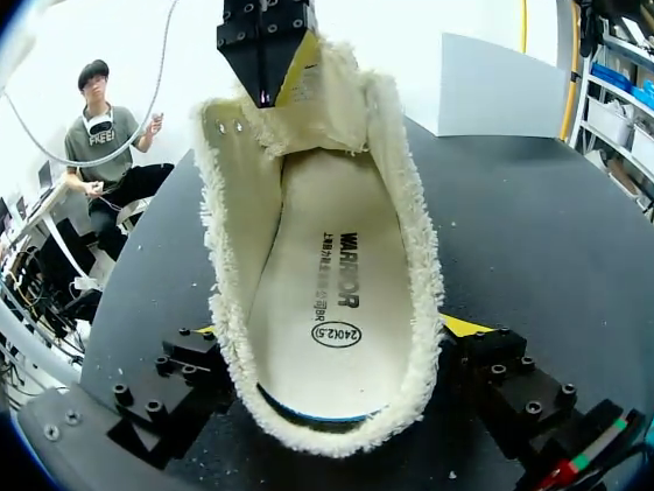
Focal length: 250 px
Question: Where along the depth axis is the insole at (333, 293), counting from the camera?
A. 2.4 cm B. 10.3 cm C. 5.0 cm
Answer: B. 10.3 cm

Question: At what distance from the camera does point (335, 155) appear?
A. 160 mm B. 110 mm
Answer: A. 160 mm

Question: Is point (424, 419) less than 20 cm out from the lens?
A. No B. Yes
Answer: B. Yes

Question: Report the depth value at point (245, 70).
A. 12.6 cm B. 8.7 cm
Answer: B. 8.7 cm

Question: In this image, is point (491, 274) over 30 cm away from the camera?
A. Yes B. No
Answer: B. No

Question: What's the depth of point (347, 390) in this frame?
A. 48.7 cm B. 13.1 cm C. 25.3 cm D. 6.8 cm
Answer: D. 6.8 cm

